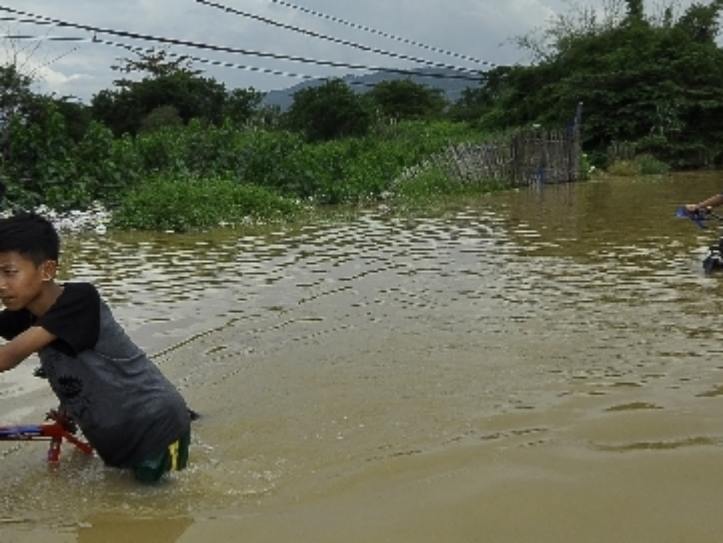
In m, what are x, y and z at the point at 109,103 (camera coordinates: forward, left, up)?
(52.76, 13.85, 9.17)

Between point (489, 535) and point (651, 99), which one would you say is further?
point (651, 99)

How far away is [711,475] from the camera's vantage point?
13.6 ft

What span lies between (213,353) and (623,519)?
416 centimetres

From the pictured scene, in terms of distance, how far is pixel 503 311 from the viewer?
8439mm

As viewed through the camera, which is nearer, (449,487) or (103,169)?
(449,487)

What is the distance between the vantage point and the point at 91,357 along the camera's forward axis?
12.5 feet

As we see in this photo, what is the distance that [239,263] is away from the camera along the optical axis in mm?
12653

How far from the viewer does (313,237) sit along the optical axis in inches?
625

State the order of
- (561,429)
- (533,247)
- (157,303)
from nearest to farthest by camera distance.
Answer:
(561,429)
(157,303)
(533,247)

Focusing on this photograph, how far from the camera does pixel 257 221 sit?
1885 centimetres

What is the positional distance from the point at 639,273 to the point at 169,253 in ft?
22.0

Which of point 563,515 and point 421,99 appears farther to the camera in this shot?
point 421,99

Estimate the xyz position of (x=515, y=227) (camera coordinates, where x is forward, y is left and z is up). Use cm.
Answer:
(1705, -267, 75)

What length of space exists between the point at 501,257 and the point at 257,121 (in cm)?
3218

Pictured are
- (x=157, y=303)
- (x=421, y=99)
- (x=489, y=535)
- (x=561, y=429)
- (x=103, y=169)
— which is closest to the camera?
(x=489, y=535)

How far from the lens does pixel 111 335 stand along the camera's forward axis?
12.7ft

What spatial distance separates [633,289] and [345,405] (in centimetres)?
470

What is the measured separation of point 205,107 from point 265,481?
4967cm

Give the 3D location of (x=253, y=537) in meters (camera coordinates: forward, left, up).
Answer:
(3.65, 0.42, -1.03)

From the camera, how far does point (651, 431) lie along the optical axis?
15.8ft

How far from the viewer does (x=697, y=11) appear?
42.6 metres

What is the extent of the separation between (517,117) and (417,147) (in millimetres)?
12722
